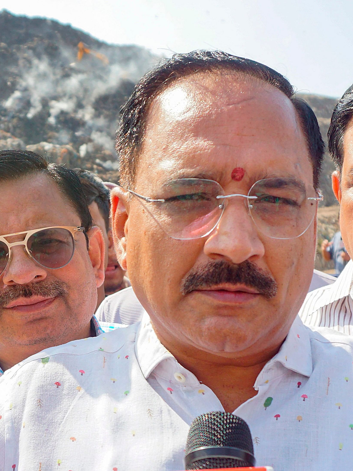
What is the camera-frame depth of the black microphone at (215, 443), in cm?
119.2
